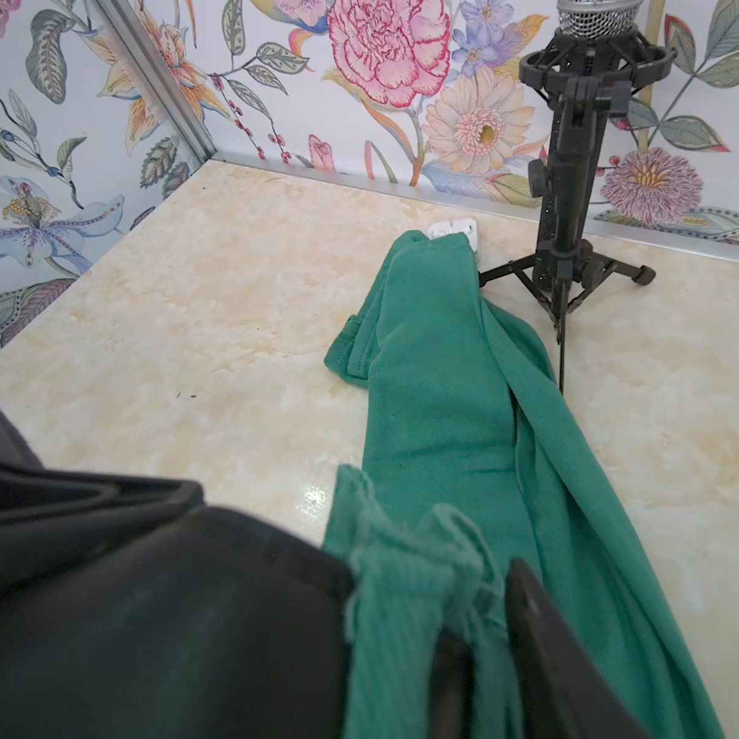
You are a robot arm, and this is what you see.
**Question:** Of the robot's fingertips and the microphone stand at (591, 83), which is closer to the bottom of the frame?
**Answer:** The robot's fingertips are closer to the bottom edge than the microphone stand at (591, 83).

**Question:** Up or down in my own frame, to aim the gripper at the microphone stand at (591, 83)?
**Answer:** Move the gripper up.

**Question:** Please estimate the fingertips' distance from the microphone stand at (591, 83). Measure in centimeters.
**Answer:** About 24.3 cm straight-line.

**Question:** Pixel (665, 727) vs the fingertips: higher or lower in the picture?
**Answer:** In the picture, pixel (665, 727) appears lower than the fingertips.

